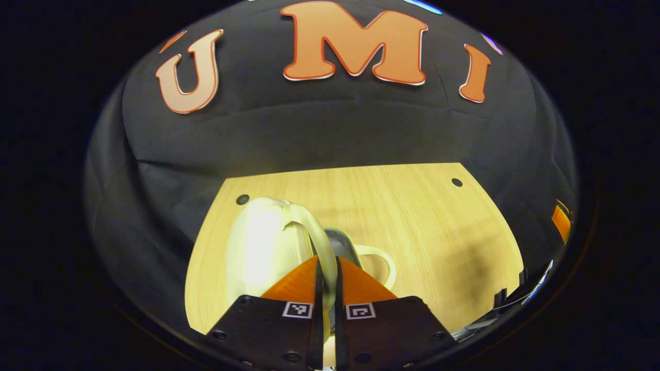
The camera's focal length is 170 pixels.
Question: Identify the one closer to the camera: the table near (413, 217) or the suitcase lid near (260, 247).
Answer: suitcase lid

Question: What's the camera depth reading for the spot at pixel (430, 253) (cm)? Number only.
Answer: 35.8

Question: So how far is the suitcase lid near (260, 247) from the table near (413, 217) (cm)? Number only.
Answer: 45.9

